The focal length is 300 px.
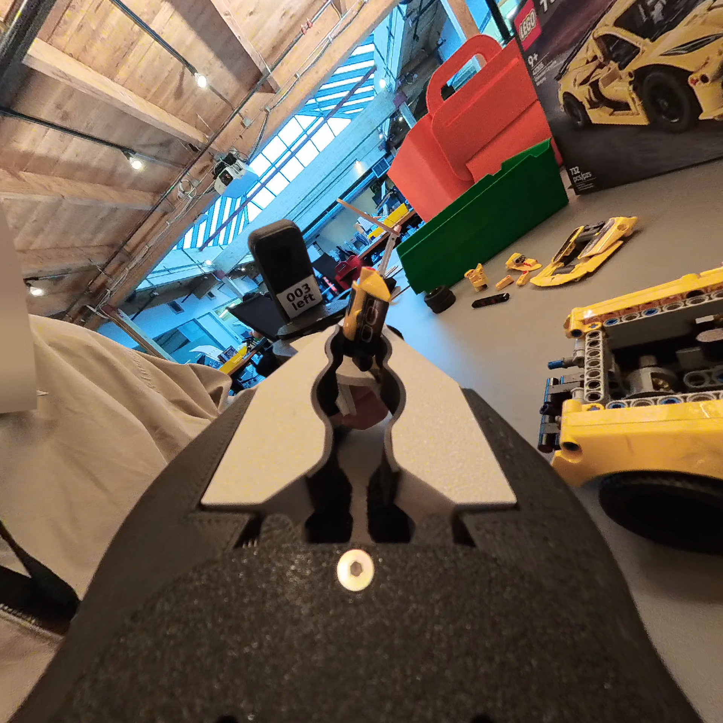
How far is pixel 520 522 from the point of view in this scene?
60 mm

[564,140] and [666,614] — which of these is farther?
[564,140]

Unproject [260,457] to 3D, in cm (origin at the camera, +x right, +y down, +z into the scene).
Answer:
(-2.4, 2.3, 7.3)

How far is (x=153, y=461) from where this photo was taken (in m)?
0.301

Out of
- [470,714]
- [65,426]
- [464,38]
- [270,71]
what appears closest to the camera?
[470,714]

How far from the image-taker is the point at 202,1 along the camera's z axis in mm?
2888

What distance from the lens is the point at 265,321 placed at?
4.464 feet

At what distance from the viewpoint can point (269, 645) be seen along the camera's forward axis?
0.137ft

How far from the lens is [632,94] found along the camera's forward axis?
336 millimetres

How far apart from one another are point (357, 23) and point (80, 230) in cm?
459.7

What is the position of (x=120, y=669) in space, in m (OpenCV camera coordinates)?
(-0.032, 0.041, 0.040)

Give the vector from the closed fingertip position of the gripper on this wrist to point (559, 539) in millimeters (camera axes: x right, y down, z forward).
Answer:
(38, 49, -95)

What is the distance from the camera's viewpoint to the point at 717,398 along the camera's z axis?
10.8 centimetres

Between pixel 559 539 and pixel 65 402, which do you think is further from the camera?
pixel 65 402

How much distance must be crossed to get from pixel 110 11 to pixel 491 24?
4.998 m

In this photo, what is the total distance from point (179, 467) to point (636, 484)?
0.148 m

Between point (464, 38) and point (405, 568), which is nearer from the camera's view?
point (405, 568)

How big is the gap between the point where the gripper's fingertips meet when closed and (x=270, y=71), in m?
5.190

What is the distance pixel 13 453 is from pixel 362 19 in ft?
19.467

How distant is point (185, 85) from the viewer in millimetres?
3529

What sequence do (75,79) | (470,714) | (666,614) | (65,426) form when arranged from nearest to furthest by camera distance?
1. (470,714)
2. (666,614)
3. (65,426)
4. (75,79)

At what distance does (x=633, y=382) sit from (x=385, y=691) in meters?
0.180

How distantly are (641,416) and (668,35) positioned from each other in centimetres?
40.6

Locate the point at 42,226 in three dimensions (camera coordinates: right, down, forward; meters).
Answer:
(-3.750, -1.588, 3.569)

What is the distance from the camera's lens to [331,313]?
10.09 inches

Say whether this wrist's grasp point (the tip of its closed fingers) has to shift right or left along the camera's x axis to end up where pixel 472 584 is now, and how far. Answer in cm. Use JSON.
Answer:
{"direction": "right", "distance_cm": 1.8}

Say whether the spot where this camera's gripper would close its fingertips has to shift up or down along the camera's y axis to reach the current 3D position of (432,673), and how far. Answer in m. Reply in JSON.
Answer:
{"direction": "down", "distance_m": 0.056}
